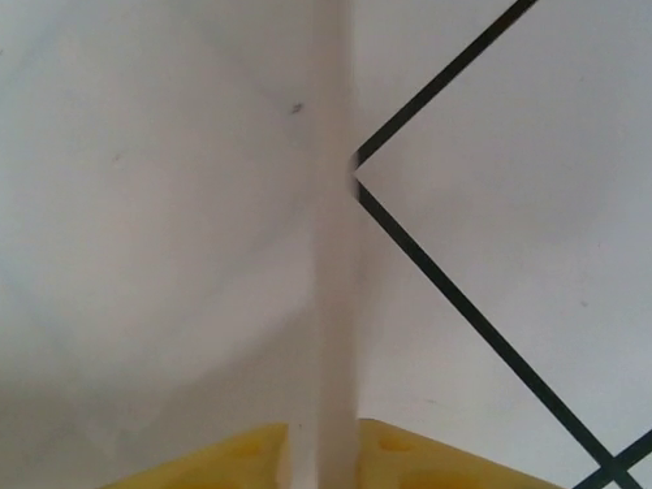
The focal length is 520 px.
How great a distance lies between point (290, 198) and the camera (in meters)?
0.146

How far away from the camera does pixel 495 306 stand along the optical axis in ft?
0.437

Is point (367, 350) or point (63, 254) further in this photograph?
point (63, 254)

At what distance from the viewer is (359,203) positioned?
142 millimetres

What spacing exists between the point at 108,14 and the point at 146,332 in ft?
0.335

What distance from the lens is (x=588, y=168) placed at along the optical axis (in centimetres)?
13.1

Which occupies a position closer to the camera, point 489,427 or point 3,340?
point 489,427

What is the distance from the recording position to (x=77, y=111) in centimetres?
16.3

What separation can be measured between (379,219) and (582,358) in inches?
2.42

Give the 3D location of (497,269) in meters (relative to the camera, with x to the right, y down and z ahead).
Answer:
(0.044, 0.007, 0.134)

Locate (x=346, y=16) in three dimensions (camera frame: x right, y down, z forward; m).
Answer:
(0.006, -0.065, 0.147)

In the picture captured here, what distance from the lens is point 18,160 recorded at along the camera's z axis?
167 mm

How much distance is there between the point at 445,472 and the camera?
70 millimetres

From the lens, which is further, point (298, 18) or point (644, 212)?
point (298, 18)

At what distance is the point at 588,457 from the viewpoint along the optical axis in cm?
12.6

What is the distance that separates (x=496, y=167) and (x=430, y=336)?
4.7 centimetres

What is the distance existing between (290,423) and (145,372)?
4.7 centimetres

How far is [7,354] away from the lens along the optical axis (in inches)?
6.39

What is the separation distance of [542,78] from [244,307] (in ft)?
0.330

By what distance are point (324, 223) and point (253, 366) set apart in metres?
0.046

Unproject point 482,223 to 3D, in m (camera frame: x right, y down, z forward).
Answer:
(0.041, -0.006, 0.136)
